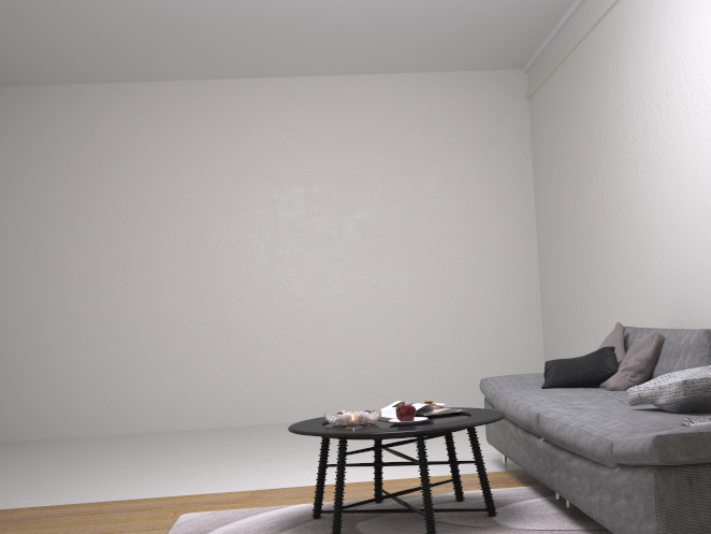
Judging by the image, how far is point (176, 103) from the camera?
898 centimetres

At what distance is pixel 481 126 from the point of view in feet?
29.7

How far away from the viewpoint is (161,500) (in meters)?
5.04

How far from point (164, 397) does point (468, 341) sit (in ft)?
9.39

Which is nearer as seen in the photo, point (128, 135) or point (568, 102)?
point (568, 102)

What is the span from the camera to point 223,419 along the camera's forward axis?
8814mm

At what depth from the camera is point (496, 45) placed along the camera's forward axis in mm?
8296

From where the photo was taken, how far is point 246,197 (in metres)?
8.95

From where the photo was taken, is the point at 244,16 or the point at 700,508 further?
the point at 244,16

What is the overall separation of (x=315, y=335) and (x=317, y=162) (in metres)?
1.61

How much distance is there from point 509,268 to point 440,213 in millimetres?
836

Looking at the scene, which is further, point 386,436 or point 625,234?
point 625,234

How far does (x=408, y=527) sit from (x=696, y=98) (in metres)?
2.84

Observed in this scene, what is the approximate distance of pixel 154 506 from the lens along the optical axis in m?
4.86

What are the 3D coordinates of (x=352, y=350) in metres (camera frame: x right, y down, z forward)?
(-0.02, 0.79, 8.90)

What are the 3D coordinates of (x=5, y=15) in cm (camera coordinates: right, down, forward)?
(-248, -178, 704)

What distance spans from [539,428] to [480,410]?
0.28 metres

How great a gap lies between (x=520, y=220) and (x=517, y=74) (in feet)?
4.58

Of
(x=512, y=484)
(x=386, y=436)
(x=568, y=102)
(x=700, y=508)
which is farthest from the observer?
(x=568, y=102)

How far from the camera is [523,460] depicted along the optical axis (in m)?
4.52

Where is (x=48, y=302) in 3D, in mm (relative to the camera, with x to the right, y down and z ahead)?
(-2774, 328, 8827)

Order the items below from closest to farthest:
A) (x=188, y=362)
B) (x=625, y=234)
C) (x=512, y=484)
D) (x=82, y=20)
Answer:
(x=512, y=484), (x=625, y=234), (x=82, y=20), (x=188, y=362)

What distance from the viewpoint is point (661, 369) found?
469cm
